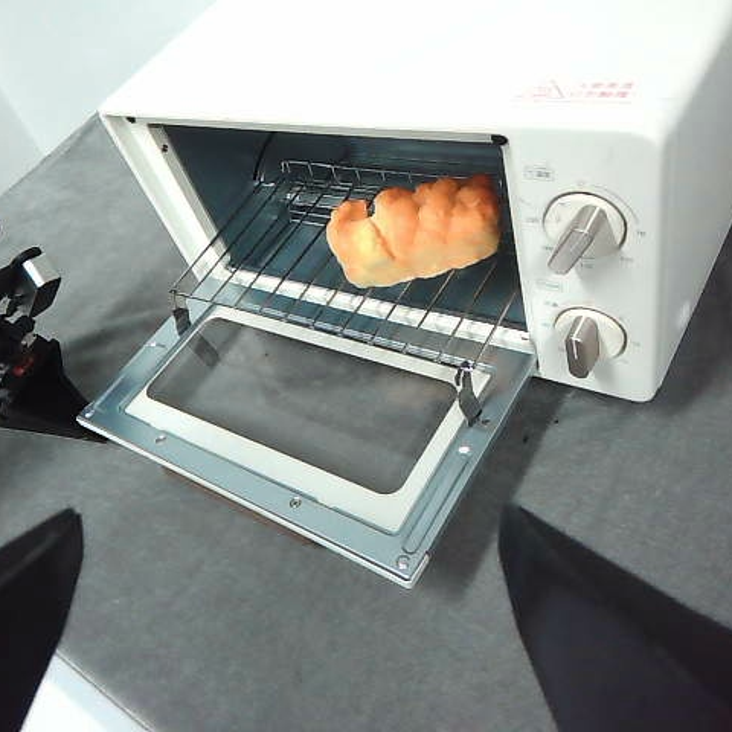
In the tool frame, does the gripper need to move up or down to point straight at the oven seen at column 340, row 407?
down

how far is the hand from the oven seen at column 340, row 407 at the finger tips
37.7cm

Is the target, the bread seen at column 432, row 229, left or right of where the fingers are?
right

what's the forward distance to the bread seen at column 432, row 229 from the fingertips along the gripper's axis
30.8cm

